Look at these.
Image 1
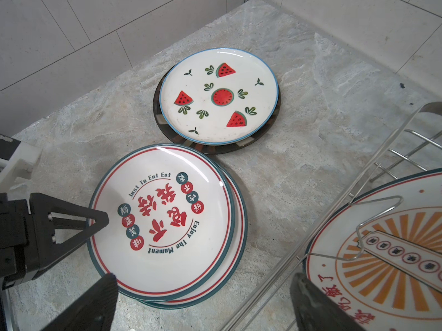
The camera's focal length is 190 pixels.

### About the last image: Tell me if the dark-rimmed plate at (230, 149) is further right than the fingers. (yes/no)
yes

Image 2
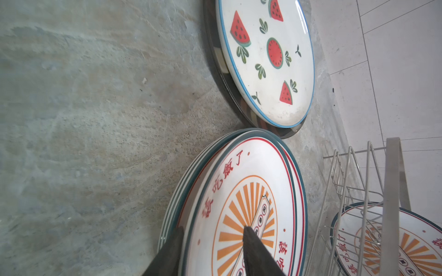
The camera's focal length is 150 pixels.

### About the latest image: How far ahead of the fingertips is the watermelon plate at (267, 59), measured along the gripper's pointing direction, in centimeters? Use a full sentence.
The watermelon plate at (267, 59) lies ahead of the gripper tips, along the gripper axis, by 17.2 cm.

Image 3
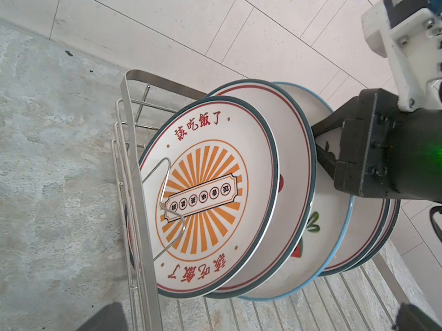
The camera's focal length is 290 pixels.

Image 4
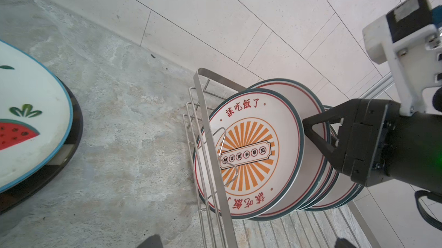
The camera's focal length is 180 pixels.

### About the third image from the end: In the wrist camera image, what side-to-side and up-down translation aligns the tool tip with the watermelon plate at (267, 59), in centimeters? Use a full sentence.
Aiming the tool tip at the watermelon plate at (267, 59) without moving forward requires 7.6 cm to the right and 9.3 cm up.

